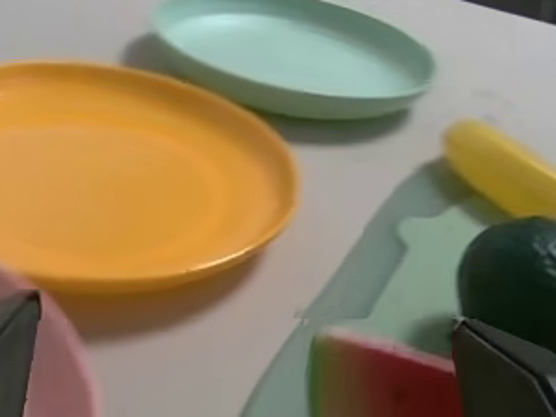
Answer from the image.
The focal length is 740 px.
- From where this photo was taken, how far away is pixel (41, 195)? In cm, please.
- 33 cm from the camera.
- From where this photo was taken, how far away is pixel (293, 164)? In cm, please.
- 37 cm from the camera.
- From where this photo was taken, how far away is pixel (10, 167)? In cm, please.
- 34 cm from the camera.
- From where this photo was taken, how far away is pixel (323, 347)? In cm, please.
- 18 cm from the camera.
- From where this photo was taken, how far away is pixel (469, 125)? In cm, please.
- 43 cm from the camera.
- From where this photo was taken, how far away is pixel (113, 0)? In cm, please.
- 56 cm from the camera.
- What is the distance between the camera and pixel (351, 354)? In cm, please.
- Looks like 18 cm.
